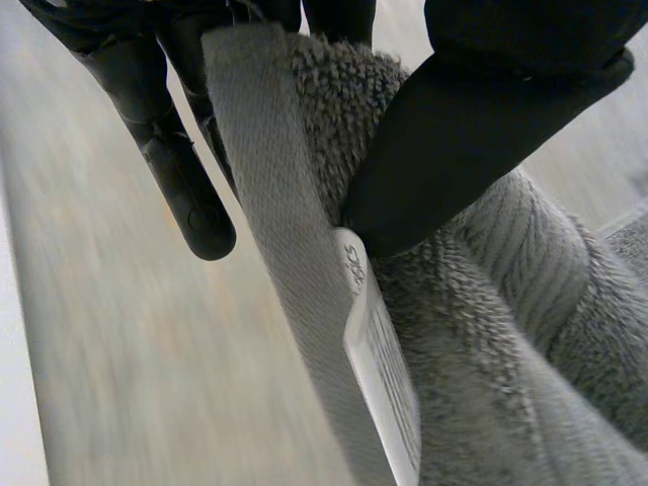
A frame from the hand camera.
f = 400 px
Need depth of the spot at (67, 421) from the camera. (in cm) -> 53
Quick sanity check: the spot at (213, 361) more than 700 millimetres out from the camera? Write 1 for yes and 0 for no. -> 0
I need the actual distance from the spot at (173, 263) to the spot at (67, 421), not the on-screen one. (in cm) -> 25
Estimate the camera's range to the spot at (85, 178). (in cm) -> 59
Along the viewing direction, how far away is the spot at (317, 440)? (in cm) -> 55
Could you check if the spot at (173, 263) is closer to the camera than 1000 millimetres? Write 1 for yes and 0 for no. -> 1
